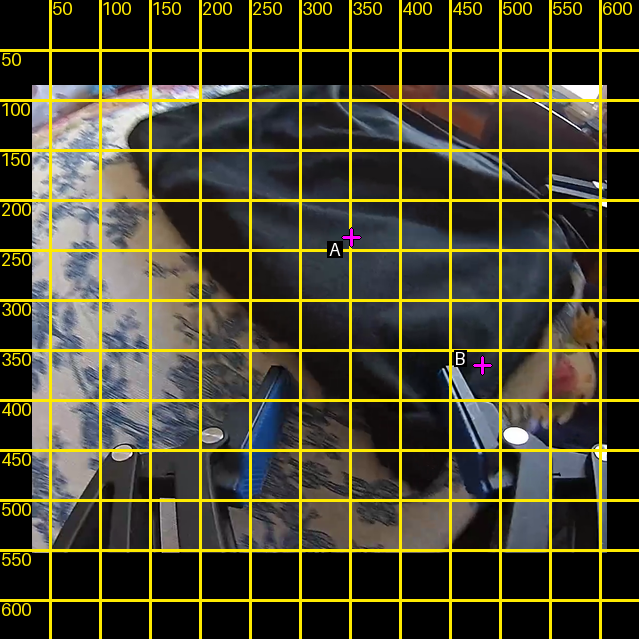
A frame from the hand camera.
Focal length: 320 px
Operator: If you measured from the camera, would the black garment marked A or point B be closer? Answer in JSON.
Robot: {"answer": "point B"}
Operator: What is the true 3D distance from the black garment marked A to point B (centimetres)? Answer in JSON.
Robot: {"answer_cm": 8.4}
